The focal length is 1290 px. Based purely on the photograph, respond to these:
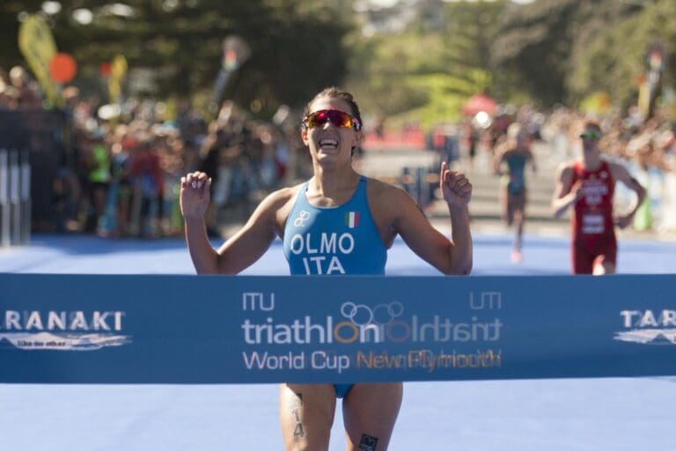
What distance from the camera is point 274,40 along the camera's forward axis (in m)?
69.4

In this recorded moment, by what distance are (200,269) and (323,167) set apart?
2.23 ft

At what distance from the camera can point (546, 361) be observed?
4973 millimetres

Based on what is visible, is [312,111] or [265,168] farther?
[265,168]

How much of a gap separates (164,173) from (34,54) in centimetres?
358

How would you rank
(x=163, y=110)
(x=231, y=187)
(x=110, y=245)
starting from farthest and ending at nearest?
1. (x=163, y=110)
2. (x=231, y=187)
3. (x=110, y=245)

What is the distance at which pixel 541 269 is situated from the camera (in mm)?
17469

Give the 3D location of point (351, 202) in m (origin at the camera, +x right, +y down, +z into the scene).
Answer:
(0.06, -0.10, 5.32)

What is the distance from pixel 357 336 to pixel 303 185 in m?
0.89

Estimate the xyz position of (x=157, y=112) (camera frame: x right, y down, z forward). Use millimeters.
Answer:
(-5801, -3628, 41531)

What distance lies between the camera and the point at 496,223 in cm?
2570

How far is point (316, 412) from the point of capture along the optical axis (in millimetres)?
5062

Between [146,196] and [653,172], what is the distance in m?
8.97

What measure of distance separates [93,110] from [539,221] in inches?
440

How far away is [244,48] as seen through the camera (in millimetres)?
32125

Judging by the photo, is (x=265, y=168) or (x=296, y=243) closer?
(x=296, y=243)

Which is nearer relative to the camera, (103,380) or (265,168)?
(103,380)

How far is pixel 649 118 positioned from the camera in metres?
41.3

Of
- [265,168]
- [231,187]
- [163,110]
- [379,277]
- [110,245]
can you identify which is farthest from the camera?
[163,110]

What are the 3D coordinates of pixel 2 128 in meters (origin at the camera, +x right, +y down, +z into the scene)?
(-5.47, -1.59, 21.11)

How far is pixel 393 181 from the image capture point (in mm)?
27359

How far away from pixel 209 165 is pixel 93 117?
28.6 ft

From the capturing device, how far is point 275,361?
4.91 metres
